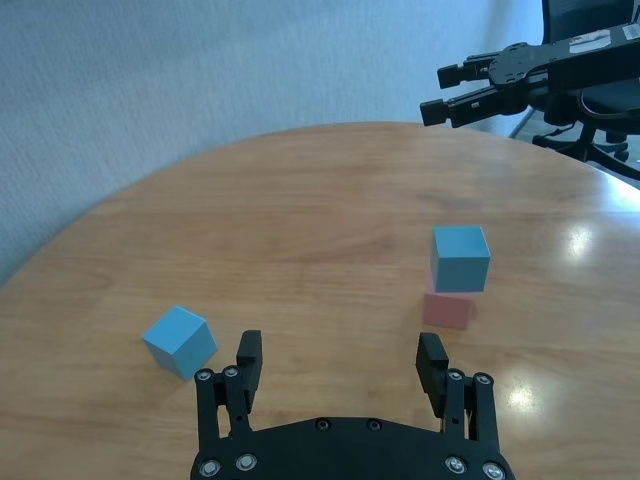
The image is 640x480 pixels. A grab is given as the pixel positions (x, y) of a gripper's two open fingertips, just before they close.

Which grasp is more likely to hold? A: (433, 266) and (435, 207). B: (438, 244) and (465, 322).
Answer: B

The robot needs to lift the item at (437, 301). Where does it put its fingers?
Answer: [[412, 278], [498, 281]]

